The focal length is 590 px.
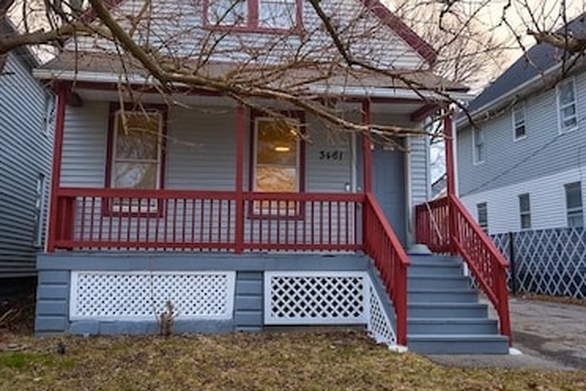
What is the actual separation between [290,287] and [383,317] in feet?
4.30

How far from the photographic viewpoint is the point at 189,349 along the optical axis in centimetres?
636

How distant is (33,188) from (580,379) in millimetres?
12103

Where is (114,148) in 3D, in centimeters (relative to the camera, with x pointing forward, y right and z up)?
(907, -276, 72)

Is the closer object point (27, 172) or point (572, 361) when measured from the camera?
point (572, 361)

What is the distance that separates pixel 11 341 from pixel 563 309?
9539 millimetres

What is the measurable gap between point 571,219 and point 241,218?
34.0 ft

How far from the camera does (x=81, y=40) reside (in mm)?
8851

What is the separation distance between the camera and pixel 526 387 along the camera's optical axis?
4947 millimetres

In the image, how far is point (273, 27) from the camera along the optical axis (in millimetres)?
9143

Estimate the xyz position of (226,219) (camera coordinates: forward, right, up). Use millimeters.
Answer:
(8957, -1015, -362)

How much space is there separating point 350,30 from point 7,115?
8303 mm

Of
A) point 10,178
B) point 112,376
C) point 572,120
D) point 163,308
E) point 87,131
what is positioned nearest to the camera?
point 112,376

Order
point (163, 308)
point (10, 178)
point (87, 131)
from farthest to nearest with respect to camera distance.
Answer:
point (10, 178)
point (87, 131)
point (163, 308)

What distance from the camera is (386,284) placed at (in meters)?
7.10

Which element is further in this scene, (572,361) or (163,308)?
(163,308)

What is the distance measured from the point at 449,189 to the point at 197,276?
3.56 m

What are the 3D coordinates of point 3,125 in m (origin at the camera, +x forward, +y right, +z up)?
(11.47, -5.68, 1.38)

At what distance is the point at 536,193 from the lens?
16180mm

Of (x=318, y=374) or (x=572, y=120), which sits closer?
(x=318, y=374)

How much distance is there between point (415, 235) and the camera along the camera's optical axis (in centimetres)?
953

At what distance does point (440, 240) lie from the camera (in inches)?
334

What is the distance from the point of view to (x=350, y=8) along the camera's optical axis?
368 inches
